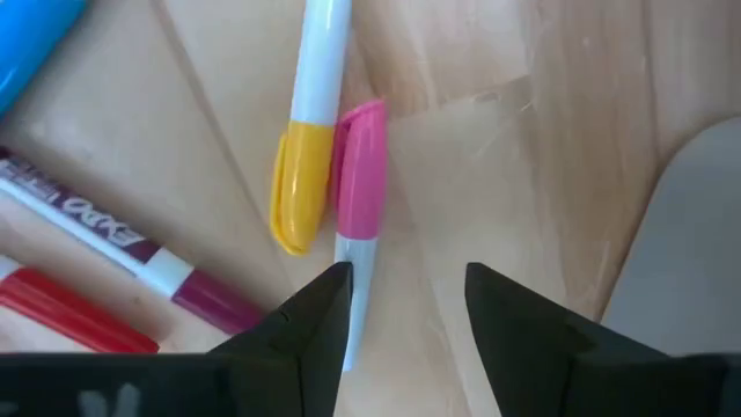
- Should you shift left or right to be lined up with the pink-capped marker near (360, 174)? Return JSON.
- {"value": "left"}
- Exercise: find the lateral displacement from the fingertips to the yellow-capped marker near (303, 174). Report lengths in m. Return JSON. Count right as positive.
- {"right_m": -0.029}
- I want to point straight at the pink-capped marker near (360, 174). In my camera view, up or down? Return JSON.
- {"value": "up"}
